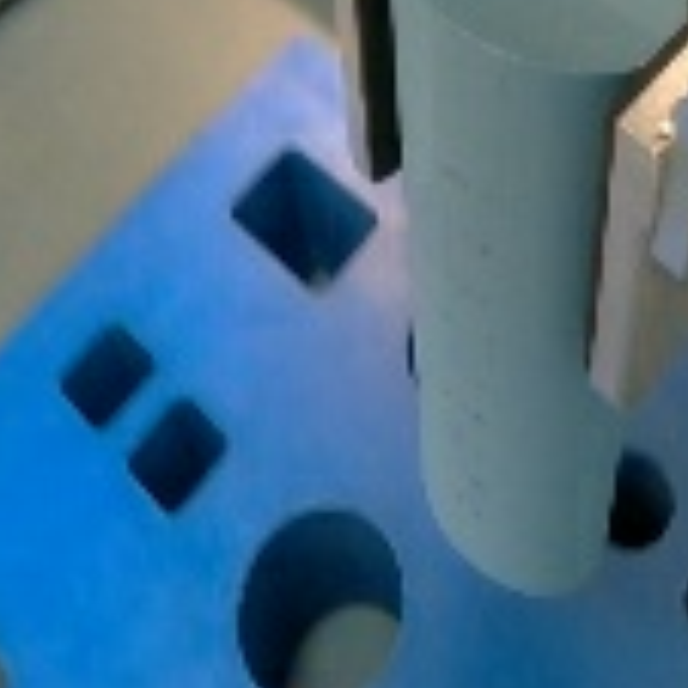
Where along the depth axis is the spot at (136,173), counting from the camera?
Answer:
In camera coordinates, the spot at (136,173) has a depth of 0.395 m.
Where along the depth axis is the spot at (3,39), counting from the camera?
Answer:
In camera coordinates, the spot at (3,39) has a depth of 0.443 m.
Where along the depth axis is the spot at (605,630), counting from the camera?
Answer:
In camera coordinates, the spot at (605,630) has a depth of 0.225 m.
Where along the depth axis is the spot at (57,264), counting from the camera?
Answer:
In camera coordinates, the spot at (57,264) has a depth of 0.380 m.
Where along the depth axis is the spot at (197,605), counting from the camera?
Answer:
In camera coordinates, the spot at (197,605) has a depth of 0.249 m.
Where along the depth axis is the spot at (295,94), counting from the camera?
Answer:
In camera coordinates, the spot at (295,94) has a depth of 0.326 m.
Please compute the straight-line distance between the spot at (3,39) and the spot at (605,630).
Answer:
Measured in 3D, the distance from the spot at (3,39) to the spot at (605,630) is 0.340 m.
